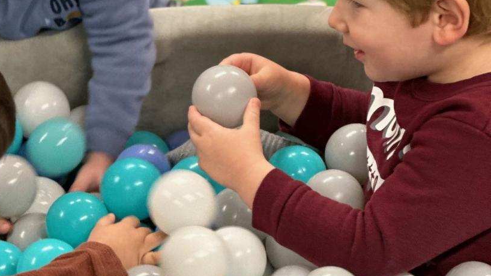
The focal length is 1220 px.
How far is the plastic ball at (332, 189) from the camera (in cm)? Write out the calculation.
Opposite edges: (307, 181), (364, 204)
Physical size ≈ 6.5 cm
Size in pixels = √((364 - 307)² + (204 - 181)²) = 61 px
Depth = focal length · physical size / size in pixels = 1220 · 6.5 / 61 = 130.0 cm
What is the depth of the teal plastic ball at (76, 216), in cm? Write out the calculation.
Opposite edges: (90, 193), (56, 239)
Physical size ≈ 6.3 cm
Size in pixels = √((90 - 56)² + (239 - 193)²) = 57 px
Depth = focal length · physical size / size in pixels = 1220 · 6.3 / 57 = 134.8 cm
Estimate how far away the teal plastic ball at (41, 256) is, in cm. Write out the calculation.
Opposite edges: (16, 272), (70, 245)
Physical size ≈ 6.4 cm
Size in pixels = √((70 - 16)² + (272 - 245)²) = 60 px
Depth = focal length · physical size / size in pixels = 1220 · 6.4 / 60 = 130.1 cm
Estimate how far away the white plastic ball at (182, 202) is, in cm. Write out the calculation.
Opposite edges: (147, 201), (216, 201)
Physical size ≈ 7.1 cm
Size in pixels = 216 - 147 = 69 px
Depth = focal length · physical size / size in pixels = 1220 · 7.1 / 69 = 125.5 cm
